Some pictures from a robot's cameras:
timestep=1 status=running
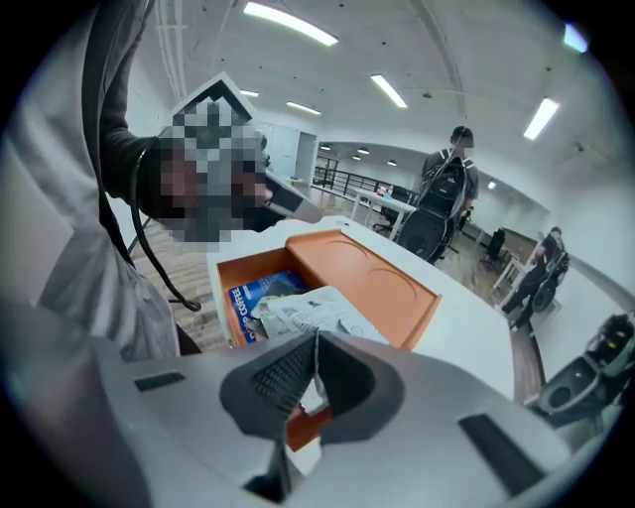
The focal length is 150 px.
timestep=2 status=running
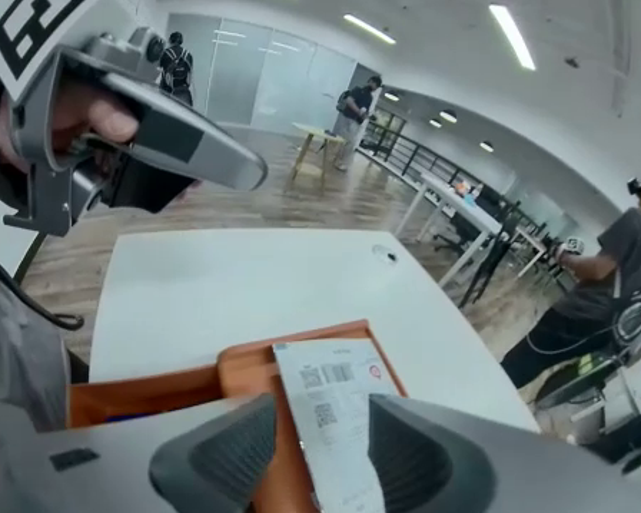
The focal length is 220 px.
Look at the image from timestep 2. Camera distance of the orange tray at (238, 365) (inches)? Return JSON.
{"answer_in": 5}
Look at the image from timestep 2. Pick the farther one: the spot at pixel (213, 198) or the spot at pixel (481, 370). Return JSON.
{"answer": "spot at pixel (213, 198)"}
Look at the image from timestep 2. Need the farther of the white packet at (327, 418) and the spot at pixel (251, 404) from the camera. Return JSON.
{"answer": "white packet at (327, 418)"}
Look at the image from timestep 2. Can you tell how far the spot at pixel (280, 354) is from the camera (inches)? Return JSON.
{"answer_in": 5}
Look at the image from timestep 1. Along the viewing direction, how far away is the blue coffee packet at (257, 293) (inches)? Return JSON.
{"answer_in": 9}
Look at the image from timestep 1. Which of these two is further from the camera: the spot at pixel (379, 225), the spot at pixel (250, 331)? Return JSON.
{"answer": "spot at pixel (379, 225)"}
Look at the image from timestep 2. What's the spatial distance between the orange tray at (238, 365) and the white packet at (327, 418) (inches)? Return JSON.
{"answer_in": 3}
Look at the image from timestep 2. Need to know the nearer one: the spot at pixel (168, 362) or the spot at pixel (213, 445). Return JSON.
{"answer": "spot at pixel (213, 445)"}
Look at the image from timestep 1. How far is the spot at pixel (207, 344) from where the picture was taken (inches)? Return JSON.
{"answer_in": 29}
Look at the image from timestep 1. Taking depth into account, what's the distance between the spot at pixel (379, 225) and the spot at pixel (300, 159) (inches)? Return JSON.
{"answer_in": 169}
